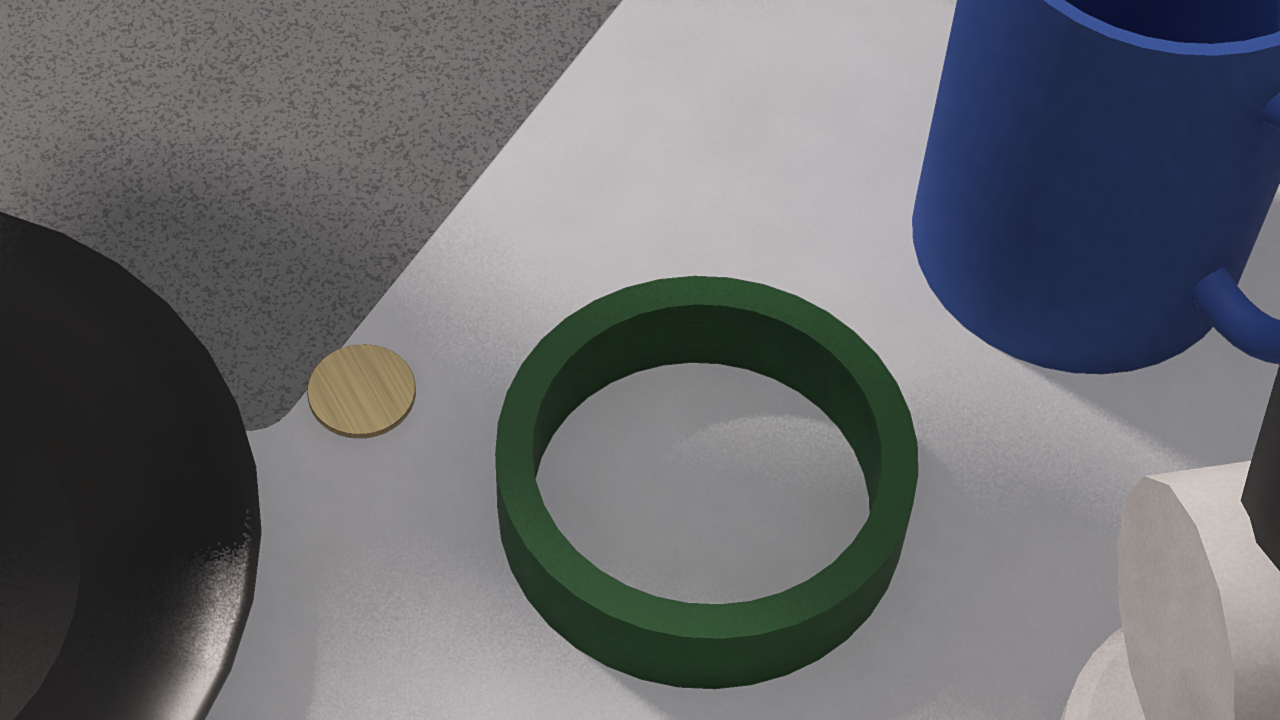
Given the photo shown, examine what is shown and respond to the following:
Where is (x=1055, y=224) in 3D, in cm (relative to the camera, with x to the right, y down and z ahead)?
(9.0, -2.9, 51.8)

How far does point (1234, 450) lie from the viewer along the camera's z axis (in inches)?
21.64

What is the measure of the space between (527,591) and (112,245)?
0.14m

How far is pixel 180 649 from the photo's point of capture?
49.6 cm

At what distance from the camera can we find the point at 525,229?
0.58 metres

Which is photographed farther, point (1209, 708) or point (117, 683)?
point (117, 683)

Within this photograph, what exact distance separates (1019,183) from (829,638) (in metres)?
0.11

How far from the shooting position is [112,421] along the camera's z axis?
532mm

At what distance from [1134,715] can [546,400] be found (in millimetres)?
144

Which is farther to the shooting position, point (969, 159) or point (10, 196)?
point (10, 196)

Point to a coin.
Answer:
(361,391)

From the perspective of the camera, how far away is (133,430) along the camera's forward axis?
0.53 metres

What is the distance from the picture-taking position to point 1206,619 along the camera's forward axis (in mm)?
397

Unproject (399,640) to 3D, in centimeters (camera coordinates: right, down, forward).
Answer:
(-5.2, 6.1, 51.6)

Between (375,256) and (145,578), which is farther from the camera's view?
(375,256)

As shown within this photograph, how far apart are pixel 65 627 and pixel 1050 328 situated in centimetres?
23.0

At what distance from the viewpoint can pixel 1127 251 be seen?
51.9cm

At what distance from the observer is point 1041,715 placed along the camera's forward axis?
51.1cm
